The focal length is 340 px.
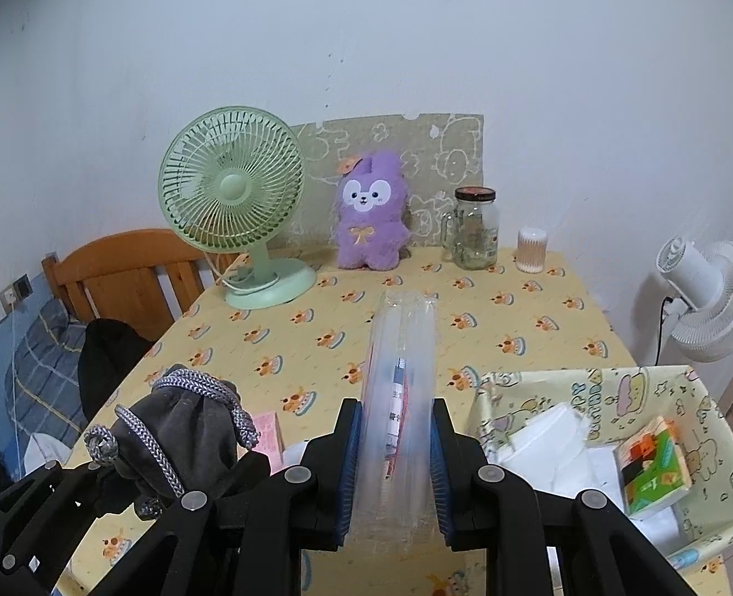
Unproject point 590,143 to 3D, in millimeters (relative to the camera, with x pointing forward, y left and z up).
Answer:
(539, -453, 333)

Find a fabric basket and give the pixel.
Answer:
(726,441)

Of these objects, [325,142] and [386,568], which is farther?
[325,142]

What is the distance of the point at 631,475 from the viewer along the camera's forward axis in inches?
7.20

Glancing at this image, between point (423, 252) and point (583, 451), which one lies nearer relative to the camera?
point (583, 451)

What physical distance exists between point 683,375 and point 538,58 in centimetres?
61.9

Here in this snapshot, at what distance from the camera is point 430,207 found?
67.6 centimetres

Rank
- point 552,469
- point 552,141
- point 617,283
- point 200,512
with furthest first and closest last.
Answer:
point 617,283 > point 552,141 > point 552,469 > point 200,512

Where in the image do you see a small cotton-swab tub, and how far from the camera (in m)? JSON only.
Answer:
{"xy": [530, 242], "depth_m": 0.548}

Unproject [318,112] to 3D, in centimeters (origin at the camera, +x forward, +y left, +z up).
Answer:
(61.3, 10.2, 37.5)

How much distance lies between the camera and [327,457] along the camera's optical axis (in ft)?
0.279

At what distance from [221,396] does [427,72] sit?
0.657 metres

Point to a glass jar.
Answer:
(475,228)

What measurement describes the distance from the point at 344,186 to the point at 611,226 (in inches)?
23.15

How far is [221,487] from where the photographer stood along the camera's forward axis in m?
0.093

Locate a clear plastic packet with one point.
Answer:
[403, 379]

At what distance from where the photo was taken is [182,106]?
2.042 feet

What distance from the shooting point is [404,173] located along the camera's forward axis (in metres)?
0.650

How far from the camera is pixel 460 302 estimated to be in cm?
50.1

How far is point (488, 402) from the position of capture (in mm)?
195

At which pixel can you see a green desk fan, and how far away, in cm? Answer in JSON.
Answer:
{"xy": [234, 202], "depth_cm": 43.0}

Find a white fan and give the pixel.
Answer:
(710, 297)

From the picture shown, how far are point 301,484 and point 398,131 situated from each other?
0.659 m
